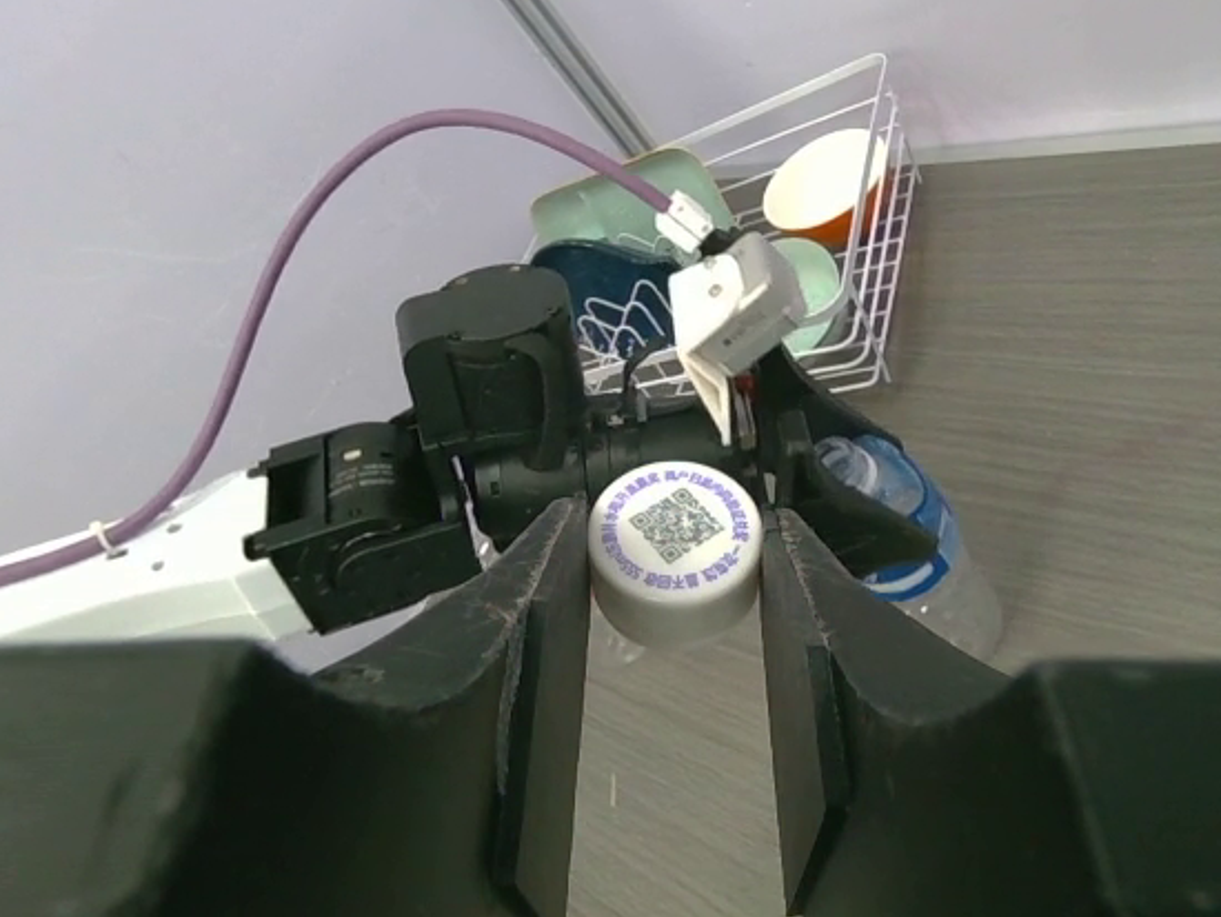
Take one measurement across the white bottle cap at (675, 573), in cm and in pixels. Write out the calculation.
Real size ≈ 3.0 cm
Opposite edges: (675, 462), (675, 645)
Size in the image = 645 − 462 = 183 px
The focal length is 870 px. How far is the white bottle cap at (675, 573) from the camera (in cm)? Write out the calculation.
Distance = focal length × real size / size in the image = 870 × 3.0 / 183 = 14.3 cm
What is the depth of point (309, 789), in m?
0.045
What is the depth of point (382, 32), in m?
0.812
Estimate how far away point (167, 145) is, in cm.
69.7
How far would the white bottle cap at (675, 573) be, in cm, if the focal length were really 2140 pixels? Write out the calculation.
Distance = focal length × real size / size in the image = 2140 × 3.0 / 183 = 35.1 cm
